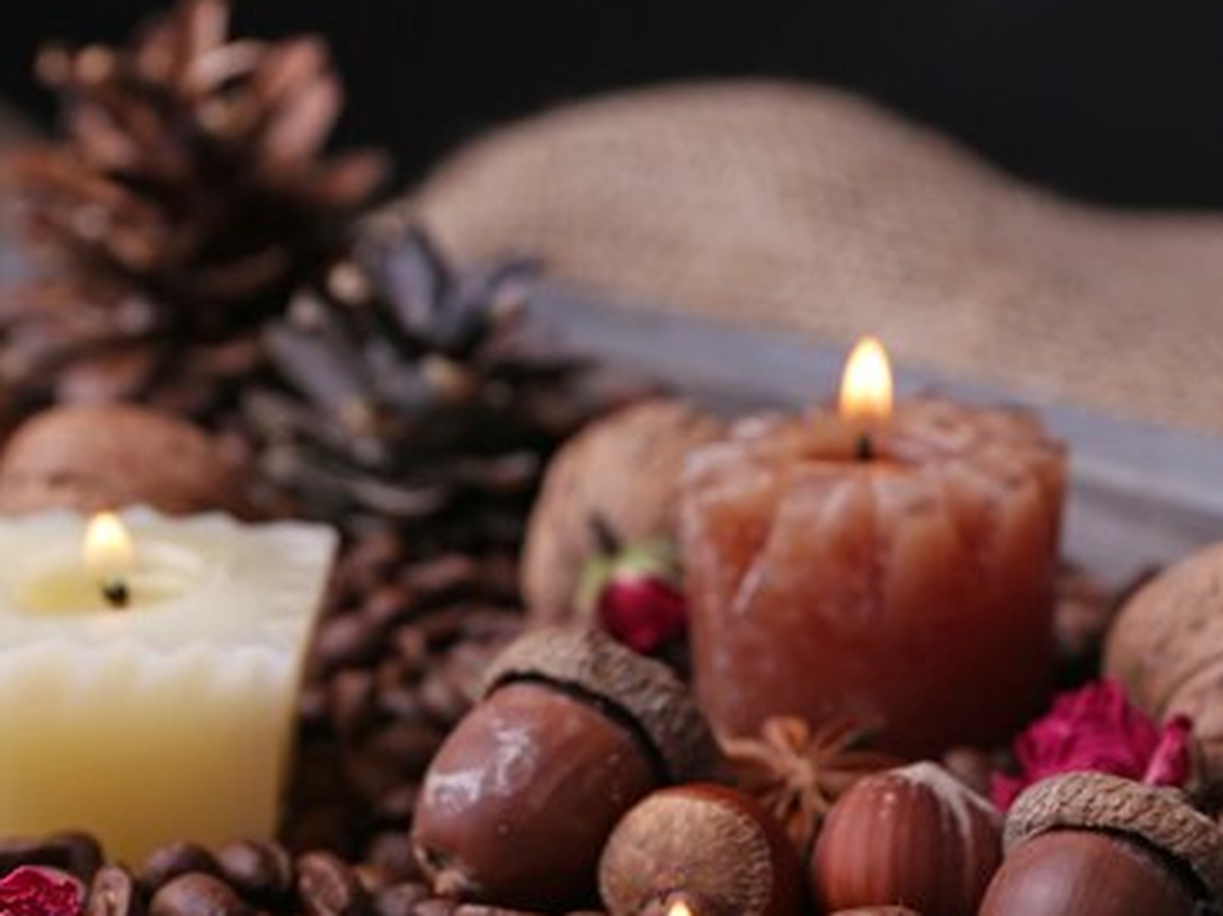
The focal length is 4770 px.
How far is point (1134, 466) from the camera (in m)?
0.57
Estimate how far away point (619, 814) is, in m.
0.48
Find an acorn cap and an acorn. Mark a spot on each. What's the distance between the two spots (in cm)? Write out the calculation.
Acorn cap: pixel (616, 693), depth ≈ 48.2 cm
Acorn: pixel (553, 767), depth ≈ 47.5 cm
Offset in the image plane ≈ 1.0 cm
Depth offset = 48.2 - 47.5 = 0.7 cm
Total distance = sqrt(offset in the image plane^2 + depth offset^2) = sqrt(1.0^2 + 0.7^2) = 1.2 cm
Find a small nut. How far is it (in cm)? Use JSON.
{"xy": [910, 847], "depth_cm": 46.6}
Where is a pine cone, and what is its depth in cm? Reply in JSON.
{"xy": [175, 208], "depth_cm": 65.7}
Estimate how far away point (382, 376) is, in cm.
60.6
